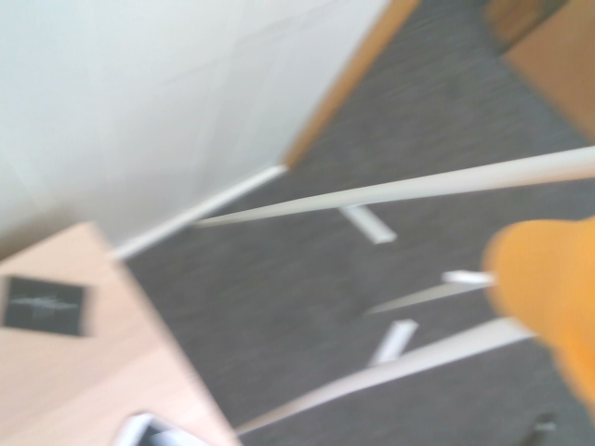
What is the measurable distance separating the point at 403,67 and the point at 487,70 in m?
0.22

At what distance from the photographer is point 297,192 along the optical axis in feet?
3.73

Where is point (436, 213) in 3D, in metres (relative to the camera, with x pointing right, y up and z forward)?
(0.288, 0.009, 1.182)

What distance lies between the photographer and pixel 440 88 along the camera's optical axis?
1299mm

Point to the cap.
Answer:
(554, 302)

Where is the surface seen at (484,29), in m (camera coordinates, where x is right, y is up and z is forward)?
(0.452, 0.459, 1.382)

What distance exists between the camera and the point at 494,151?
1295 mm

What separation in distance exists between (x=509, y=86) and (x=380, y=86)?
0.34 meters

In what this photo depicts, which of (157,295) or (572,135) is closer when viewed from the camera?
(157,295)

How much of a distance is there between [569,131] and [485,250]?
42.3 centimetres

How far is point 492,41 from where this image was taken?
1.38 m

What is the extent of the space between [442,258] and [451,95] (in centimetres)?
39.6

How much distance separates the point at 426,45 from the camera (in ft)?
4.33

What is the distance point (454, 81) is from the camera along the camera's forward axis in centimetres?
131.6

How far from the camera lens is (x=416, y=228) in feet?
3.81

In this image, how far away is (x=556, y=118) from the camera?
4.516 ft
